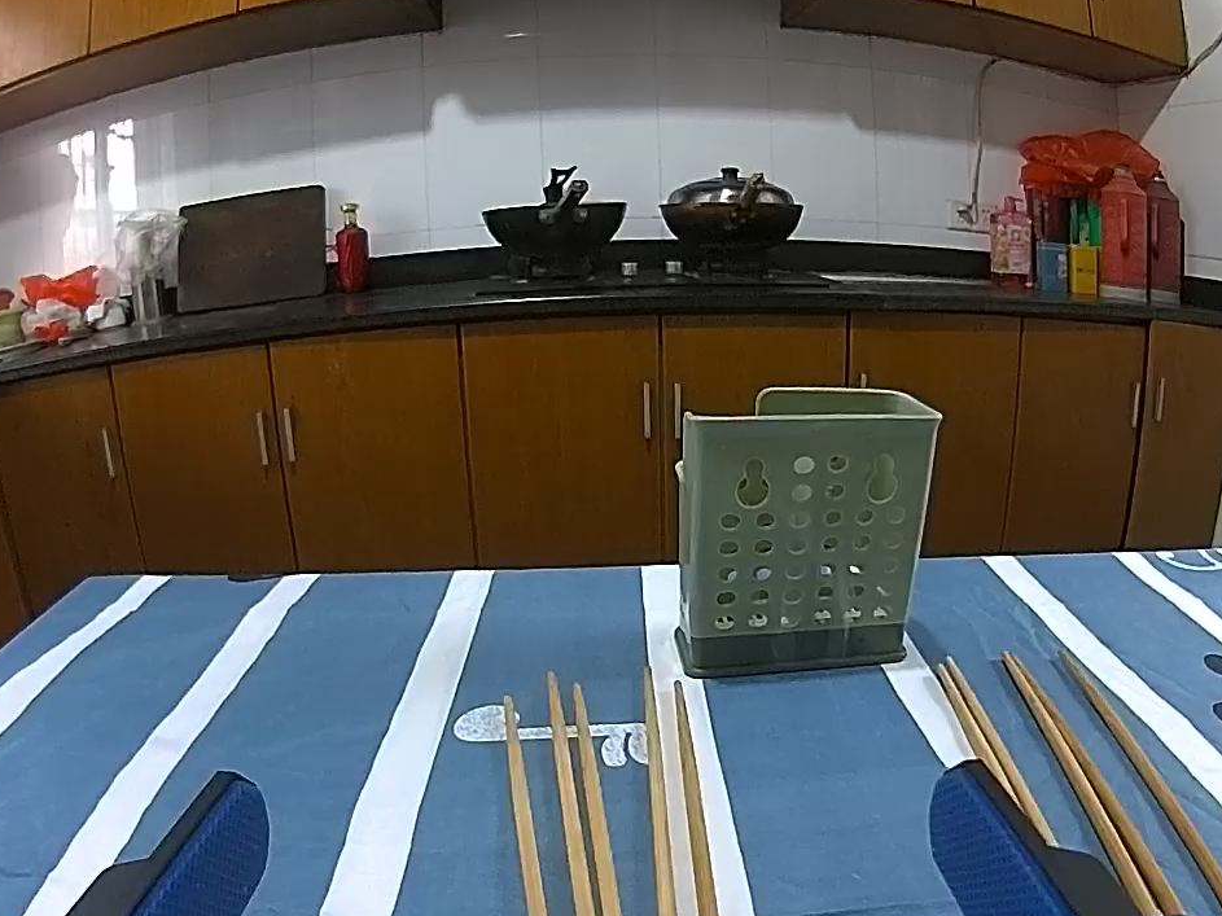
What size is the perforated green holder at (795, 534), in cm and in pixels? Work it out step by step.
Real span ≈ 15.6 cm
Edges: (806, 669), (810, 389)
Apparent span = √((810 - 806)² + (669 - 389)²) = 280 px
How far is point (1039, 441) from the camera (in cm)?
160.4
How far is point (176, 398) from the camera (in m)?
1.446
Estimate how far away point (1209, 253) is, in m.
1.602
